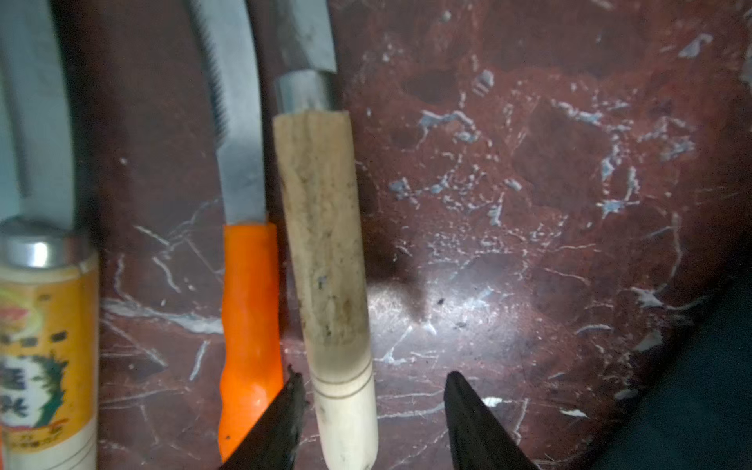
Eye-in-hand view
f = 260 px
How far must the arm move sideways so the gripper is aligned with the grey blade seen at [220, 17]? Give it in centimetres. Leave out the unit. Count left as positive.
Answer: 3.9
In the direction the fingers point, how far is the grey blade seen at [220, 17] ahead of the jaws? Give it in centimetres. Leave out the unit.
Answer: 2.0
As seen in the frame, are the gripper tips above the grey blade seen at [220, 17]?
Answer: no
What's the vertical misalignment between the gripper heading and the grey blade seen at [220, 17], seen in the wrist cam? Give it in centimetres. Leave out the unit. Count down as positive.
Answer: -10.4
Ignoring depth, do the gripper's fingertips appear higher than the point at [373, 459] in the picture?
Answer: yes
